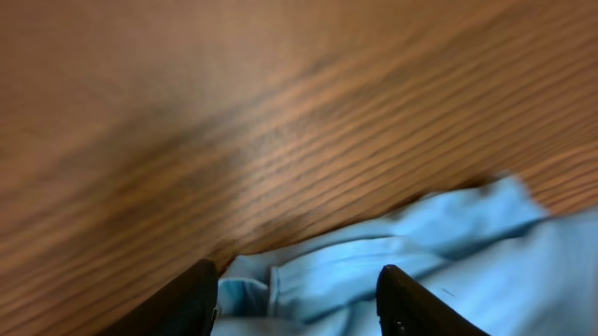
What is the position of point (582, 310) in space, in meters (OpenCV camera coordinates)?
(0.229, 0.115, 0.245)

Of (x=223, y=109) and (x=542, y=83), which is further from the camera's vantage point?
(x=542, y=83)

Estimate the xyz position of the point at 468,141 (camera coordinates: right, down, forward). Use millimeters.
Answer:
(120, -20, 215)

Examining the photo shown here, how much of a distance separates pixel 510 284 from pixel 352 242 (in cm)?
13.2

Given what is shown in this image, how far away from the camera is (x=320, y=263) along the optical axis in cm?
18.3

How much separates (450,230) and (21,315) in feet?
0.825

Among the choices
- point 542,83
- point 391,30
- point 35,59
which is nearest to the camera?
point 35,59

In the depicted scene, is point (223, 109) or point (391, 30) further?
point (391, 30)

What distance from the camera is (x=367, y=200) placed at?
19.6cm

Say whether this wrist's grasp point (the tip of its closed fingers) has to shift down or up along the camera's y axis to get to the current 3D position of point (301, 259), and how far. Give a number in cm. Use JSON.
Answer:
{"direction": "down", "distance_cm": 2.0}

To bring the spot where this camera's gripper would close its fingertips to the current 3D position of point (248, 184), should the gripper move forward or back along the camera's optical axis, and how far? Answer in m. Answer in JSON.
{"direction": "forward", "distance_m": 0.080}

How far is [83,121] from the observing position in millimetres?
153

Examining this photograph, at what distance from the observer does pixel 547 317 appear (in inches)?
9.34

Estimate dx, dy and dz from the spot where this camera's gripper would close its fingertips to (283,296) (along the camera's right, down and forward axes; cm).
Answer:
(-0.9, 4.1, 8.2)

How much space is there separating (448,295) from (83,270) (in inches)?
8.73

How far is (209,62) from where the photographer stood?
0.168 metres

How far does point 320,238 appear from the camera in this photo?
185 millimetres

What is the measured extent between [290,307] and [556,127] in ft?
0.805

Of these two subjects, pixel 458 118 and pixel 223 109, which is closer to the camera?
pixel 223 109

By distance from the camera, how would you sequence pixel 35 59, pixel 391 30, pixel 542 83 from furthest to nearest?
pixel 542 83
pixel 391 30
pixel 35 59

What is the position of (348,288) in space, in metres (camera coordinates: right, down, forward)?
(0.030, 0.075, 0.189)

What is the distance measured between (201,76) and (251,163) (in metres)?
0.056

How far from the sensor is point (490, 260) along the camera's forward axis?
21.4 cm

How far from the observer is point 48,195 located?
0.149 metres

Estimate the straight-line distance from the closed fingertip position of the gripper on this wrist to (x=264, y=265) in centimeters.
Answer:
8.6

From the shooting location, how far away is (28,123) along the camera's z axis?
0.147 m

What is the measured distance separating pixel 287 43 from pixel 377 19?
63 millimetres
